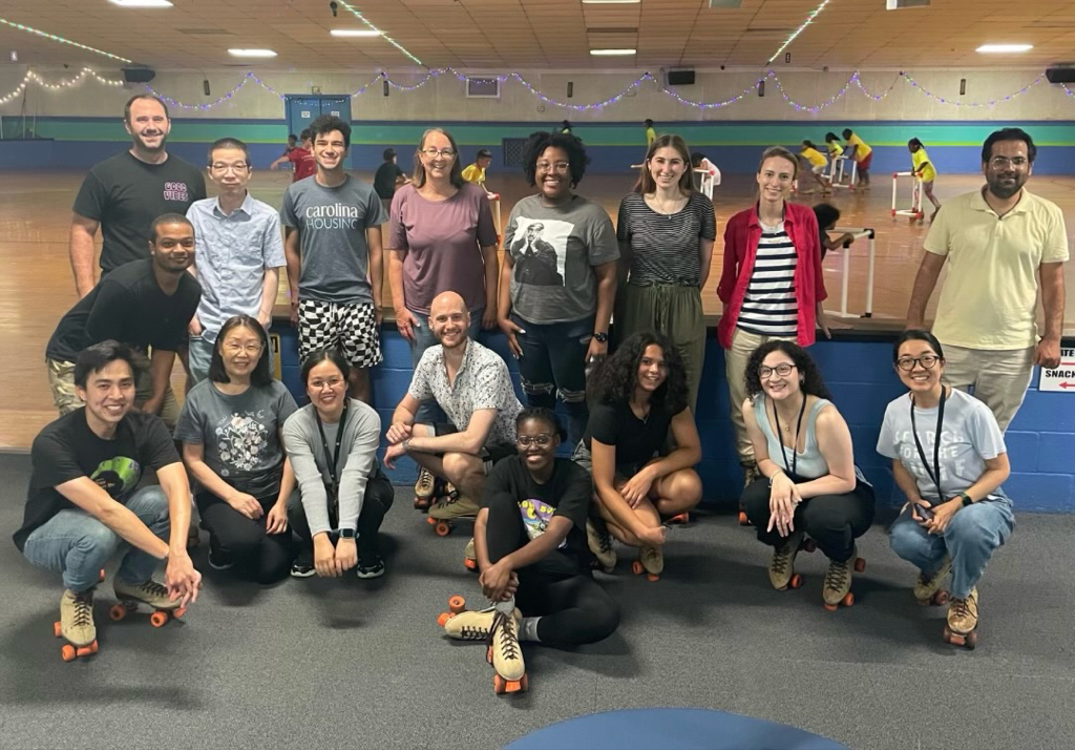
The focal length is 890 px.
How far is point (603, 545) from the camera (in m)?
3.162
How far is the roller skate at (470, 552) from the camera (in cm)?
322.5
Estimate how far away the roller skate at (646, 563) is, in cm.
314.3
